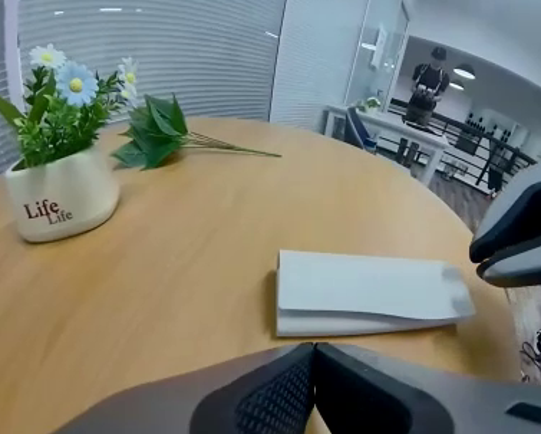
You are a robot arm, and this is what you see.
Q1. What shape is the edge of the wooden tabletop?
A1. Curved and rounded

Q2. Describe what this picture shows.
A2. A gripper is over a wooden table holding a pale folded item, a white pot of daisy-like flowers and a loose green leafy stem, with an office-like room behind.

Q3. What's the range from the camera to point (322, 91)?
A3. about 1.59 m

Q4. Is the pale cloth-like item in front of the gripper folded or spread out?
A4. Folded

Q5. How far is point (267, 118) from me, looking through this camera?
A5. about 1.25 m

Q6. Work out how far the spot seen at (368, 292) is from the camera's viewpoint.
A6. about 0.14 m

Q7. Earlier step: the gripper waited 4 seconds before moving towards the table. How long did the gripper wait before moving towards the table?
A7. 4 seconds

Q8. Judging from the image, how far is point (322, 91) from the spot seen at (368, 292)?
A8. about 1.83 m

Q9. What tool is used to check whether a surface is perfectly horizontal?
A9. A spirit level

